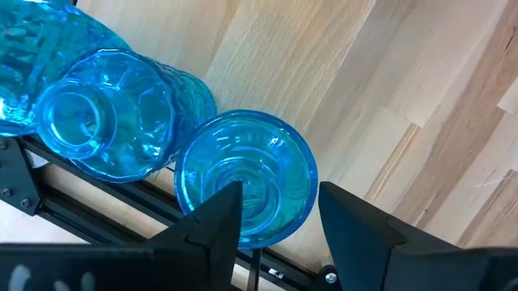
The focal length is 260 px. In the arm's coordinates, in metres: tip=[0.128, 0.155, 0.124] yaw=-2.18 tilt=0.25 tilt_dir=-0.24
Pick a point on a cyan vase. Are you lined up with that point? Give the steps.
Cyan vase: at (246, 176)
Where the gripper would land: (284, 190)
Offset right in the picture: about -0.016 m
Offset up in the picture: about 0.006 m
Picture right, in the arm's axes = (cos(yaw), sin(yaw)) = (cos(-2.18), sin(-2.18)) = (-0.572, -0.820)
Picture up, in the arm's axes = (-sin(yaw), cos(yaw)) = (0.820, -0.572)
Move = offset right * picture right + offset up * picture up = -0.016 * (-0.572, -0.820) + 0.006 * (0.820, -0.572) = (0.014, 0.010) m
Target = tip + move = (0.128, 0.155) + (0.014, 0.010) = (0.142, 0.165) m
Distance to move = sqrt(0.014^2 + 0.010^2) = 0.017 m
Lined up (within 0.02 m)? 0.017 < 0.02, so yes
